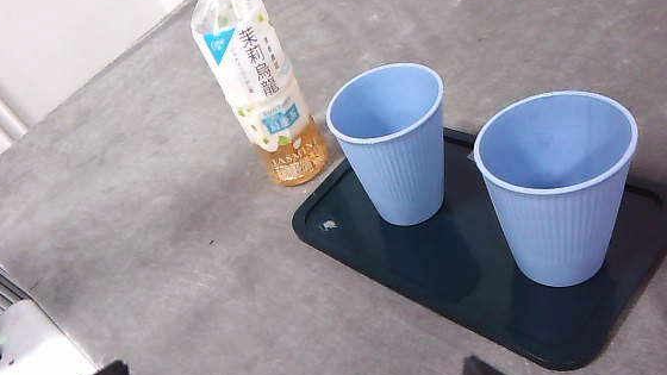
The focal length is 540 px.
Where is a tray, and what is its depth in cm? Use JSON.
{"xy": [450, 263], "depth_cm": 40.4}
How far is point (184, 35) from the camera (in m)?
0.826
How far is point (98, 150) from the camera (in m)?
0.702
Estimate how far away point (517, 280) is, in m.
0.376
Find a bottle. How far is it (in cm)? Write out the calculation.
Location: (231, 27)
Edge pixels: (219, 84), (284, 54)
Apparent span = √((284 − 219)² + (84 − 54)²) = 72 px
Physical span ≈ 5.7 cm
Depth = focal length × physical span ÷ apparent span = 540 × 5.7 ÷ 72 = 42.8 cm
